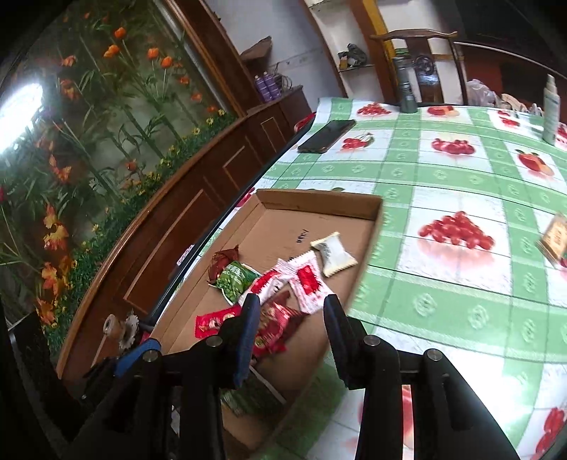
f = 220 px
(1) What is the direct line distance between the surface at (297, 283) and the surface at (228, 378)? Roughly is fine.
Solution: 0.17 meters
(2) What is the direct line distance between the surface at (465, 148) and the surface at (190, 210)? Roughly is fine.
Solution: 1.11 meters
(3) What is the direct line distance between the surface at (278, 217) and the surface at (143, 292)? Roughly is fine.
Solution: 0.87 meters
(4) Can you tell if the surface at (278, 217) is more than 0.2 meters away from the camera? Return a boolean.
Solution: True
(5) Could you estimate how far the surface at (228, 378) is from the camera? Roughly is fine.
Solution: 0.06 meters
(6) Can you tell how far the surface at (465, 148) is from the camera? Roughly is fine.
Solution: 0.26 meters
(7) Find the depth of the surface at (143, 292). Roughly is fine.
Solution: 0.83 meters
